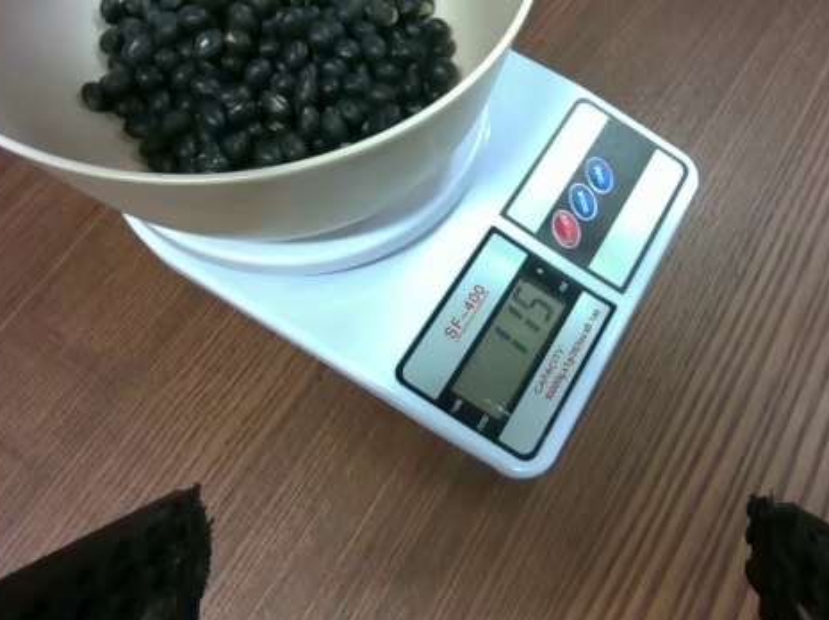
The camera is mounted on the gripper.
Tell me whether the bowl seen at (13,56) needs to go down or up in the image to reach the display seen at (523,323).
Down.
Find the scale seen at (464,300) in the image. Is the bowl seen at (13,56) to the right or left of it?
Left.
Pick the bowl seen at (13,56) as your reference: is the display to the left or to the right in the frame?
Right.
In image coordinates, must the bowl seen at (13,56) move up or down to reach the scale seen at (464,300)?
Down.
Considering only width, is the display too wide to pass between fingers opened to 5 centimeters? Yes or no?
No.
